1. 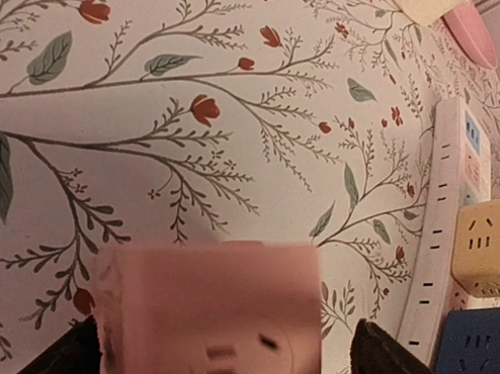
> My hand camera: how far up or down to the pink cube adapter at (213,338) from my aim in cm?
Up: 1.8 cm
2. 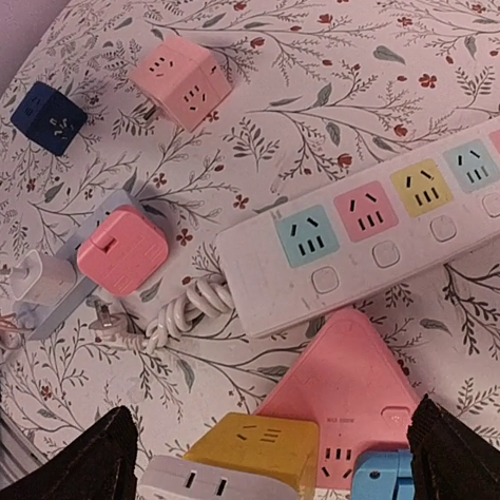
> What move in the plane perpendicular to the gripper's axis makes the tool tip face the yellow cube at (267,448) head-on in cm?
Left: 0.2 cm, then down: 7.3 cm
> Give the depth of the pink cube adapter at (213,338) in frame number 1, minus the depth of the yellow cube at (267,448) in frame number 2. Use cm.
-8.4 cm
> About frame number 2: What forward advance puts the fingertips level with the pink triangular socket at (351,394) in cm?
Approx. 7.3 cm
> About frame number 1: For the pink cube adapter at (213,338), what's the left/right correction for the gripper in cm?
Left: 0.3 cm
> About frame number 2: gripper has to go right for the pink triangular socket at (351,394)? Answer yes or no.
Yes
